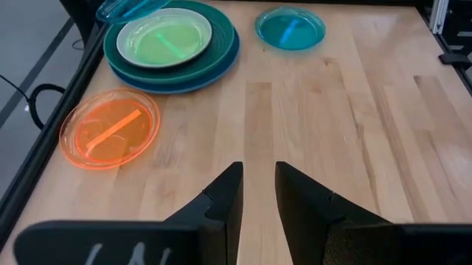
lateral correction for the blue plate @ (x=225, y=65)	left
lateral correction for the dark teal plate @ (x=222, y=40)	left
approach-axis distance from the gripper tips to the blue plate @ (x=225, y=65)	36.9 centimeters
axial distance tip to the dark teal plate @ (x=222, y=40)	40.8 centimeters
